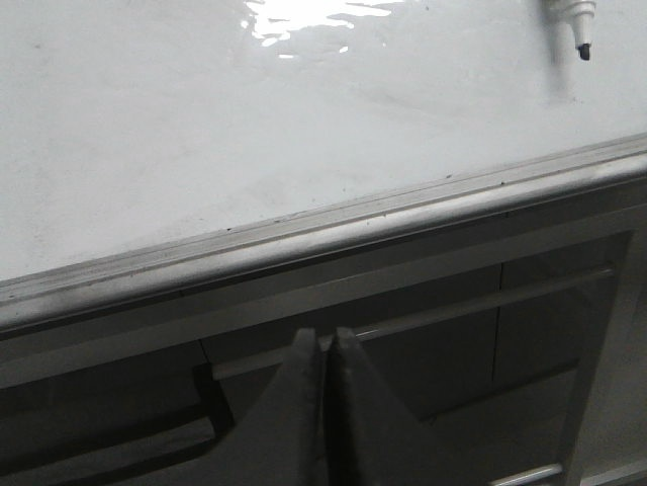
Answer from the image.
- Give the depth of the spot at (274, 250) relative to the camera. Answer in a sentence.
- The spot at (274, 250) has a depth from the camera of 0.224 m.
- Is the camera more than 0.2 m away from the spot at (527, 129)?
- Yes.
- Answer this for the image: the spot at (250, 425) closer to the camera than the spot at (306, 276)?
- Yes.
